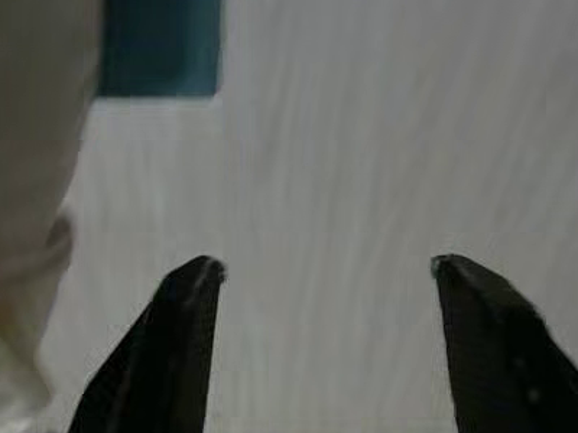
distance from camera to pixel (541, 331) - 3.2 inches.
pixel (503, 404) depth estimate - 3.1 inches.
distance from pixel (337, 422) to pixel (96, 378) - 31.9 inches.
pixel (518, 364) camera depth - 3.0 inches.
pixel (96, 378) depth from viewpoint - 3.0 inches.
